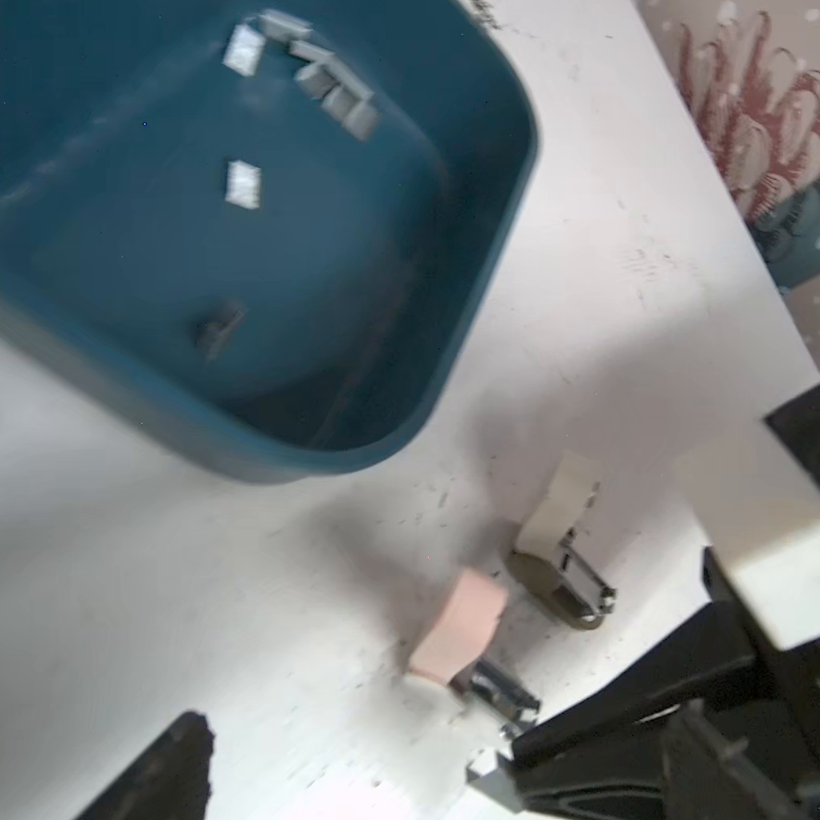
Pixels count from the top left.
> Gripper frame: the blue tray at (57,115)'s up/down offset from the tool axis? I need it in centimeters. Format: JSON Use signs: + is up.
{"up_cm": 9.5}
> Would you say the blue tray is left or right of the gripper? Format: JSON
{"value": "left"}
> would 31 cm of forward travel leave the gripper short of the blue tray
Format: JSON
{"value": false}
